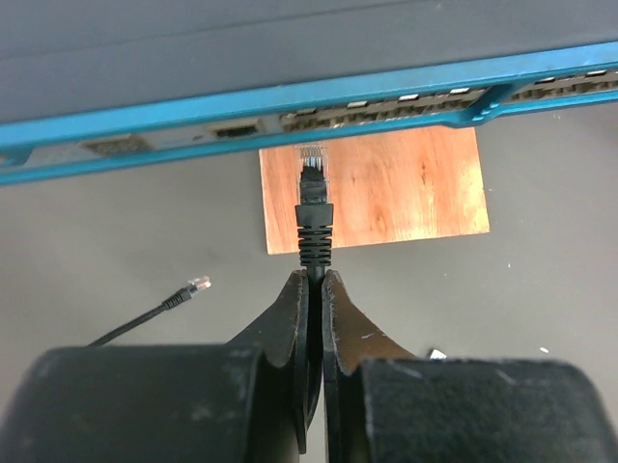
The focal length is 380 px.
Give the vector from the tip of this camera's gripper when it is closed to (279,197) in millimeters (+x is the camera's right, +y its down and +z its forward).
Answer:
(-35, -54, 229)

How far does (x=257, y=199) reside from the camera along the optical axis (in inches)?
15.15

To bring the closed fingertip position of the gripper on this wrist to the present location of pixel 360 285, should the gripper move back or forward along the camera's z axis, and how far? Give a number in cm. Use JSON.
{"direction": "forward", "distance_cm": 23.0}

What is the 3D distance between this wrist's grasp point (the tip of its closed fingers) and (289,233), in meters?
0.228

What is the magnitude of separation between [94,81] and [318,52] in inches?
2.10

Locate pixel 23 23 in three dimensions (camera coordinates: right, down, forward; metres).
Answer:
(-0.069, -0.050, 0.089)

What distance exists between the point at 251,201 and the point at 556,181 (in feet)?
1.045

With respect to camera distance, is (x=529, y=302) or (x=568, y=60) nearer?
(x=568, y=60)

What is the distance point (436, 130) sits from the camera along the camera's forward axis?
0.385 metres

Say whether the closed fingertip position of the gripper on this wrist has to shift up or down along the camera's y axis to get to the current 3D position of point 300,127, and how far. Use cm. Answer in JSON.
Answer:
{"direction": "up", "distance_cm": 5.2}

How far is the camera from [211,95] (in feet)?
0.291

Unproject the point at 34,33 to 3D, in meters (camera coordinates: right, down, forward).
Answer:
(-0.067, -0.047, 0.089)

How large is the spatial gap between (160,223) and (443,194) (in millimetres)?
288

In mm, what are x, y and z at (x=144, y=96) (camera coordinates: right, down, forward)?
(-40, -32, 88)

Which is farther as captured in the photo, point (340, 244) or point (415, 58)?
point (340, 244)

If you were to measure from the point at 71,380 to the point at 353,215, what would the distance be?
0.350m

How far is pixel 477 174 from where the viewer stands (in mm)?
382

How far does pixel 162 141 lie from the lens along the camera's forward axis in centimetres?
11.4

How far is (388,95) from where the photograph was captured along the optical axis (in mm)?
91

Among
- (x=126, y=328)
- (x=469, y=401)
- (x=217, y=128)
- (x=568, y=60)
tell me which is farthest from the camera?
(x=126, y=328)

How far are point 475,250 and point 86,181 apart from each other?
1.332ft

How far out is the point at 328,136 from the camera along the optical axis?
0.412ft

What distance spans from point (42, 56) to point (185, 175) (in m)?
0.306

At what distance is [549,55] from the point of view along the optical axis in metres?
0.088

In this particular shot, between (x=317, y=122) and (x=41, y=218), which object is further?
(x=41, y=218)

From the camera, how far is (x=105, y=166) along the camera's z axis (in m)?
0.125

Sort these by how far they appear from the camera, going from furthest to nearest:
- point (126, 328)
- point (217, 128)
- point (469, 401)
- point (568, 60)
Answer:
1. point (126, 328)
2. point (217, 128)
3. point (568, 60)
4. point (469, 401)
